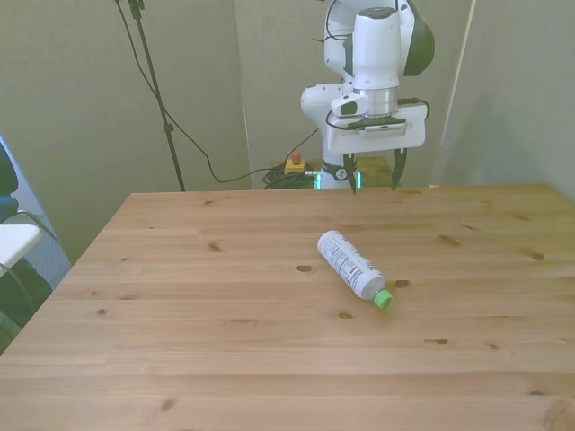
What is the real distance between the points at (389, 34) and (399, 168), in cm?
26.1
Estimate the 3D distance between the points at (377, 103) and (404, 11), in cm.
24.6
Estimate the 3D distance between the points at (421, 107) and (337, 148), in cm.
18.2
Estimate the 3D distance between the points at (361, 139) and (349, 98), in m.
0.084
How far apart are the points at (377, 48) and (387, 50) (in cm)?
1.8
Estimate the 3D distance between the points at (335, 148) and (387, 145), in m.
0.106
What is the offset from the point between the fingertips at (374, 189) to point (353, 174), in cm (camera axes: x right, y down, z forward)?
-5.1, -3.0, -2.8
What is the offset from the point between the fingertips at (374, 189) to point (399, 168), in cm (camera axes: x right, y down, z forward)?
4.5, -4.3, -3.4
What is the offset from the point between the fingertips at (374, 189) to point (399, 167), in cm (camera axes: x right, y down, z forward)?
4.4, -4.5, -3.5
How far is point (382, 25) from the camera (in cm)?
59.2
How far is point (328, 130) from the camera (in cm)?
69.9
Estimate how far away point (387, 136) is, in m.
0.702
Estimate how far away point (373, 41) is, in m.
0.603
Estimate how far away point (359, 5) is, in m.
0.805
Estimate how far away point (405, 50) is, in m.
0.680
